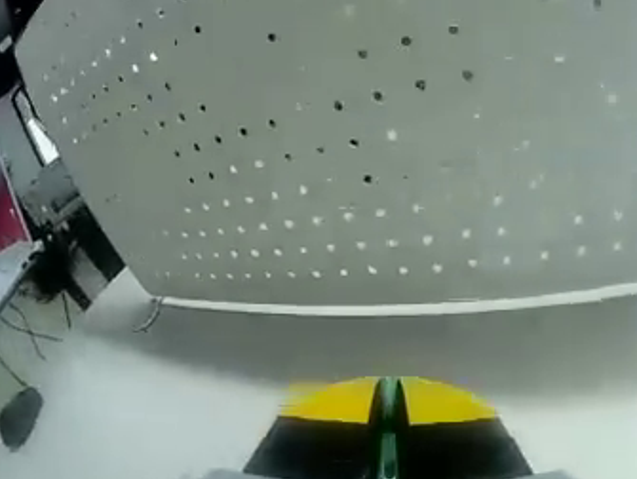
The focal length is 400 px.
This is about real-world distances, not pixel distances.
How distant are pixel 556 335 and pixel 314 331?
0.667ft

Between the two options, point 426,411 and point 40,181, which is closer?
point 426,411

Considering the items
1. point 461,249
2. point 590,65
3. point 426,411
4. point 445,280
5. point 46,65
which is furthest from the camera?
point 46,65

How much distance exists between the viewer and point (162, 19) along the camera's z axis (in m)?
0.234

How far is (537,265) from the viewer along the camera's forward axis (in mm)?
245

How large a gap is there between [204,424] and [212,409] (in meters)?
0.017

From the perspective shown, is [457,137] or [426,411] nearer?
[426,411]

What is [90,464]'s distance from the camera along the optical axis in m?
0.309

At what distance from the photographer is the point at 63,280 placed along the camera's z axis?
787mm

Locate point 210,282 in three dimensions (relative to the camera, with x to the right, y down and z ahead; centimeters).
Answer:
(-11.5, 4.7, 41.7)

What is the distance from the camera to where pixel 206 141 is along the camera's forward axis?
290mm

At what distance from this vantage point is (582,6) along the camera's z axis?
13.6 centimetres

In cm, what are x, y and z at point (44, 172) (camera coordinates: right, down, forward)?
(-306.1, -61.0, 364.7)

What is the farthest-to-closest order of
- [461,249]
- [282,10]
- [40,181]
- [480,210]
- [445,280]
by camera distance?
[40,181]
[445,280]
[461,249]
[480,210]
[282,10]

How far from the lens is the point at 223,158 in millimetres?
293

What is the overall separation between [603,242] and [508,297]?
83 mm

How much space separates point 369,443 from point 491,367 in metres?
0.205

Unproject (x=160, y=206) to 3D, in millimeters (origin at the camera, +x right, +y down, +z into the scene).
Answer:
(-154, -28, 368)

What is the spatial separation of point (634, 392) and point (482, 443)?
194 millimetres

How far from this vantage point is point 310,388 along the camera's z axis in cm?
30.3

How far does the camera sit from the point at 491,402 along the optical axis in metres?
0.228

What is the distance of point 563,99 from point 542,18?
0.150 feet

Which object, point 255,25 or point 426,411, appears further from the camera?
point 255,25
